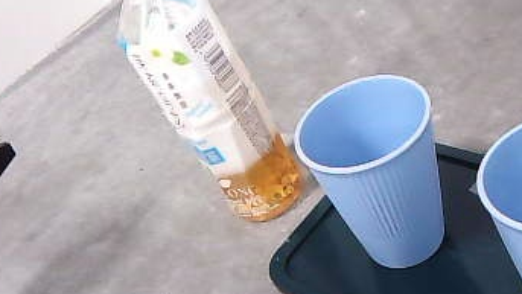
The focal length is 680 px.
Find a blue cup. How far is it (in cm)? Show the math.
Position in the image: (364, 137)
Endpoints: (357, 79), (379, 264)
Size in pixels = sqrt((379 - 357)^2 + (264 - 79)^2) = 186 px
True size: about 12.0 cm
Distance from the camera = focal length * true size / size in pixels = 680 * 12.0 / 186 = 43.9 cm
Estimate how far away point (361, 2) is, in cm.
69.6
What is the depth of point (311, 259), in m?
0.489
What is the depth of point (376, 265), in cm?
46.6
